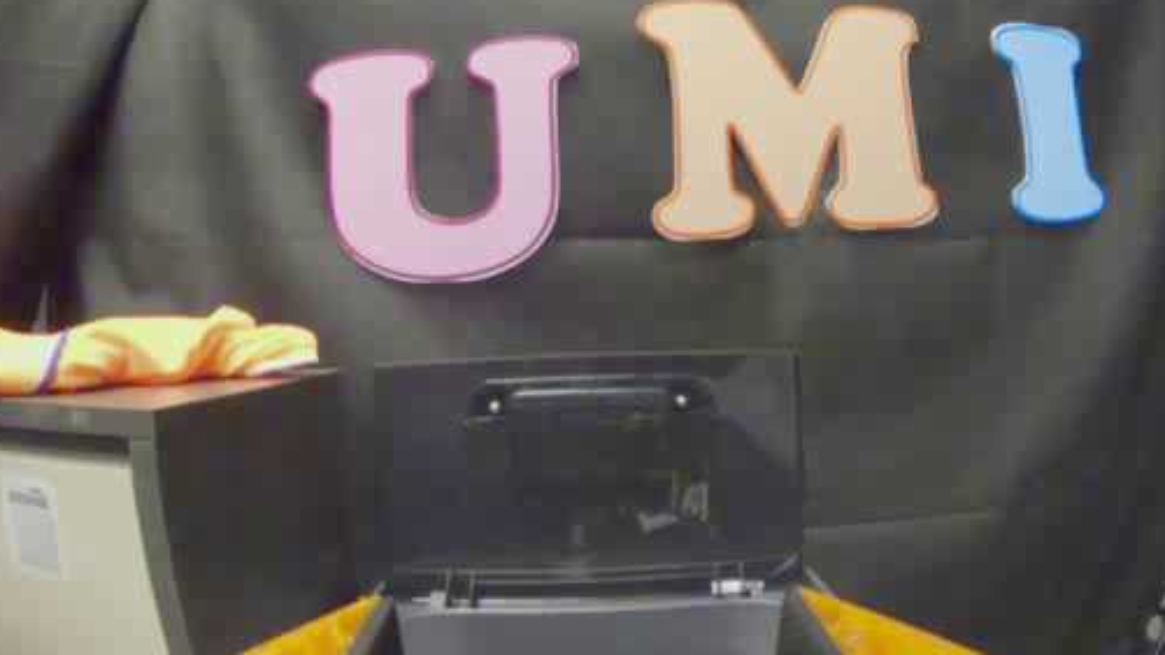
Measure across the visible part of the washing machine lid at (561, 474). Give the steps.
True size ≈ 33.4 cm
Edge pixels: (383, 478), (802, 470)
Apparent size = √((802 − 383)² + (478 − 470)²) = 419 px
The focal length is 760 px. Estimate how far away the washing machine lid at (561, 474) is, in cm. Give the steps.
Depth = focal length × true size / apparent size = 760 × 33.4 / 419 = 60.6 cm
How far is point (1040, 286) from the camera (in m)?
0.834
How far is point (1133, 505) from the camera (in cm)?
83.0
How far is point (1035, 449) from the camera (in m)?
0.822
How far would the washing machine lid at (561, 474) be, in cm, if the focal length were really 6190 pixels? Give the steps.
Depth = focal length × true size / apparent size = 6190 × 33.4 / 419 = 493.4 cm
